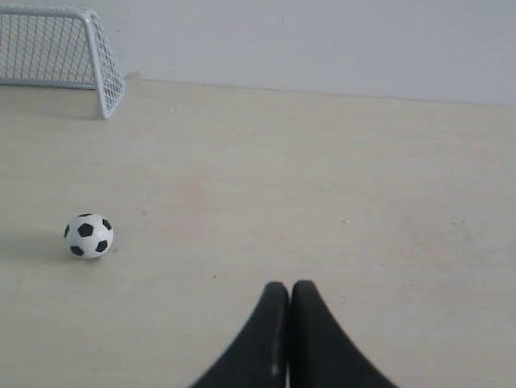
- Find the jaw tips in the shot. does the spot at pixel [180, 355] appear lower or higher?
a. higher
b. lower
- b. lower
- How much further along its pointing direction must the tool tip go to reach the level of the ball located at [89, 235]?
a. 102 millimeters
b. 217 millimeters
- b. 217 millimeters
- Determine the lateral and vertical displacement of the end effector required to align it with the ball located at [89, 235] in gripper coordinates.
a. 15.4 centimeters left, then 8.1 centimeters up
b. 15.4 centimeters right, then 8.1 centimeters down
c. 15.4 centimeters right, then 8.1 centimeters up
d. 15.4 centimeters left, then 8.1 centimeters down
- d. 15.4 centimeters left, then 8.1 centimeters down
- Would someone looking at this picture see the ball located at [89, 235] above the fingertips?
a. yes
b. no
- a. yes
